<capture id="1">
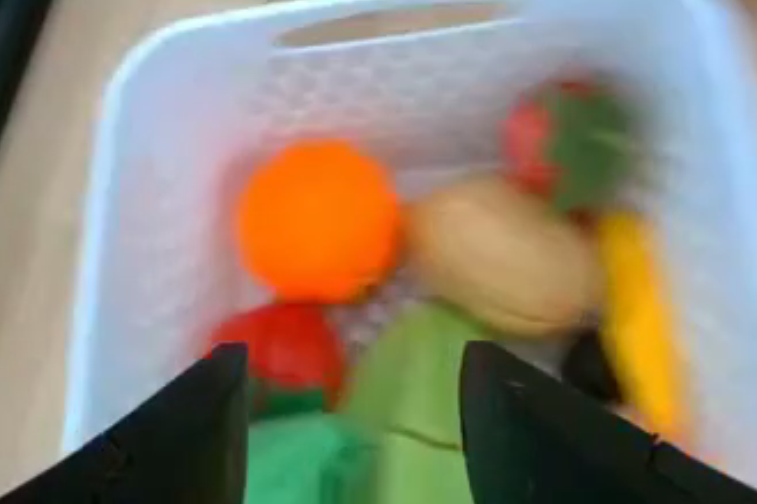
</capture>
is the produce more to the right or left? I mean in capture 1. Right.
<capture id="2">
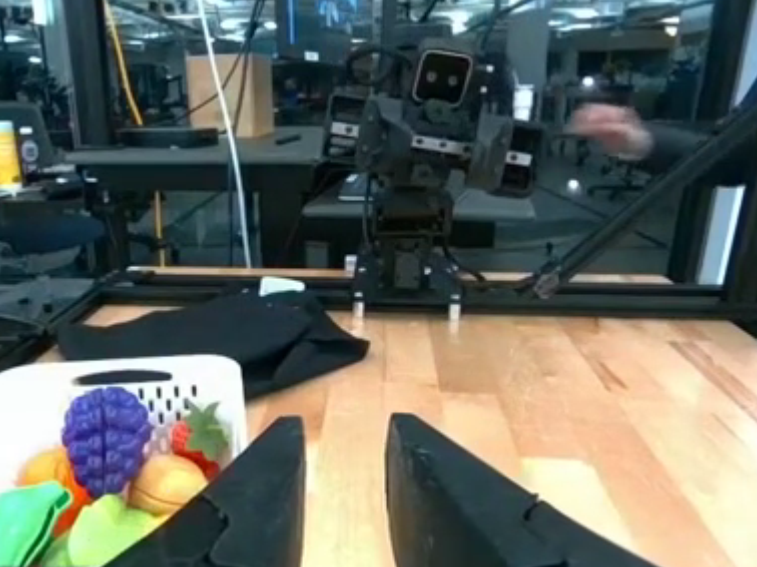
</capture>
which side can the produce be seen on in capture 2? Left.
